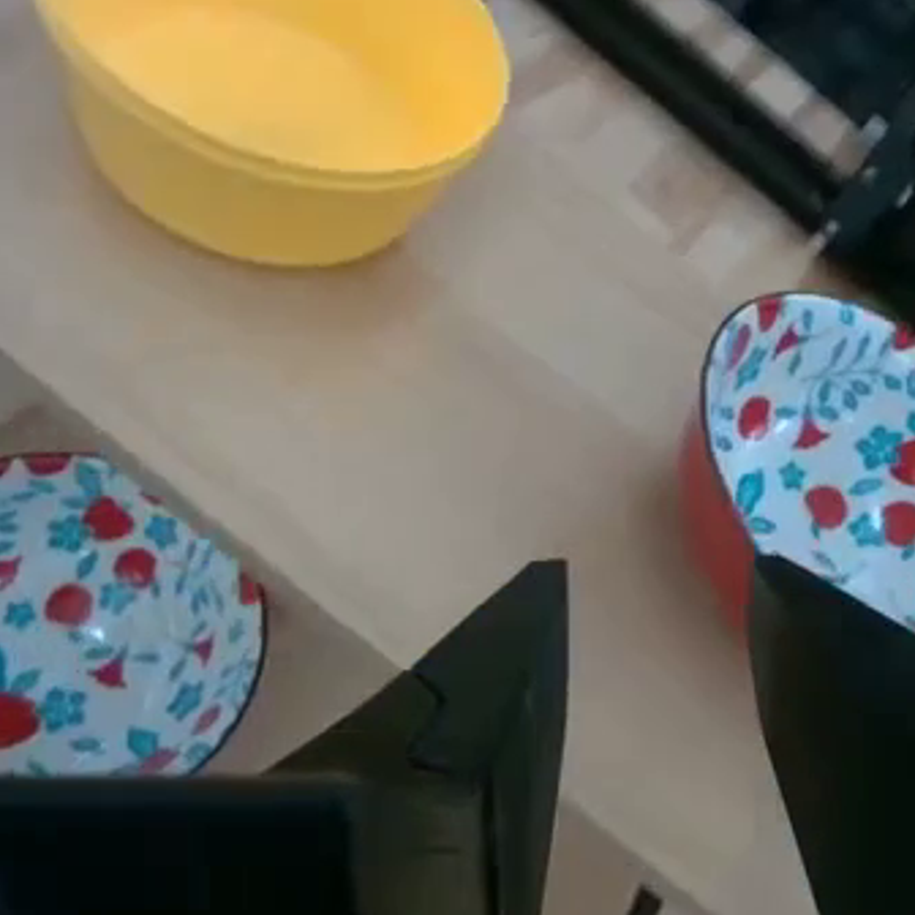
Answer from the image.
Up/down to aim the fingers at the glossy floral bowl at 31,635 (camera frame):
down
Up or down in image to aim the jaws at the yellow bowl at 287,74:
up
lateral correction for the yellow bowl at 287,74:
left: 9.9cm
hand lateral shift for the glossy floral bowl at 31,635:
left: 19.9cm
